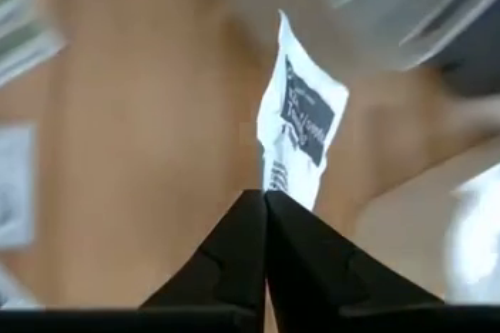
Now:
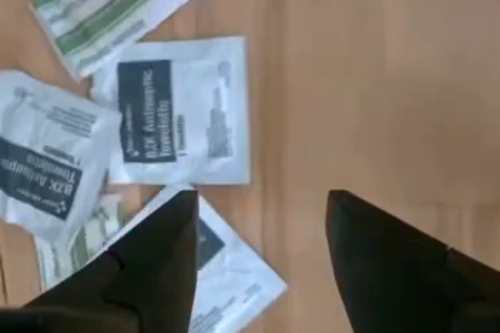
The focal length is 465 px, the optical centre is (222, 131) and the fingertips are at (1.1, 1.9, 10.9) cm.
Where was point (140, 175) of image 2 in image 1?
out of view
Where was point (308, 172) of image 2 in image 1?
[83, 235]
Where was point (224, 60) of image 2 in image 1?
[13, 144]
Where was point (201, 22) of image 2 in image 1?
out of view
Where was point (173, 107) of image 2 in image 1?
out of view
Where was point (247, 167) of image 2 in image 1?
[29, 232]
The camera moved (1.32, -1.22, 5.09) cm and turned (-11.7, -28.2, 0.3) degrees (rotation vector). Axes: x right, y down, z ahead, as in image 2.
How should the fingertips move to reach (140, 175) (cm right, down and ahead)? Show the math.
Same point in image 1: out of view, so can't triangulate
Depth ~ 16.6 cm
Right of the camera = (x - centre x) * depth / focal length = (140 - 222) * 16.6 / 465 = -2.9 cm
Down from the camera = (y - centre y) * depth / focal length = (175 - 131) * 16.6 / 465 = 1.6 cm
From the fingertips = (right, down, depth) - fingertips = (-2.9, 1.6, 16.6) - (1.1, 1.9, 10.9) = (-4.0, -0.3, 5.7) cm
Between the fingers? no
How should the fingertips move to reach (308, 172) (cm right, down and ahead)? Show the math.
Same point in image 1: (83, 235)
Lens distortion: small
Without the rotation = (83, 235) rotated by (11.7, 28.2, -0.3) degrees = (319, 135)
Parallax in y = 135 - 172 = -37 px
Pixels from centre = 135 - 131 = 4 px
Depth = (focal length * move down - pixels from centre * move ahead) / parallax = (465 * (-1.22) - 4 * 5.09) / (-37) = (-567.3 - 20.36) / (-37) = -587.66 / (-37) = 15.9 cm
Right of the camera = (x - centre x) * depth / focal length = (308 - 222) * 15.9 / 465 = 2.9 cm
Down from the camera = (y - centre y) * depth / focal length = (172 - 131) * 15.9 / 465 = 1.4 cm
From the fingertips = (right, down, depth) - fingertips = (2.9, 1.4, 15.9) - (1.1, 1.9, 10.9) = (1.8, -0.5, 5.0) cm
Between the fingers? no
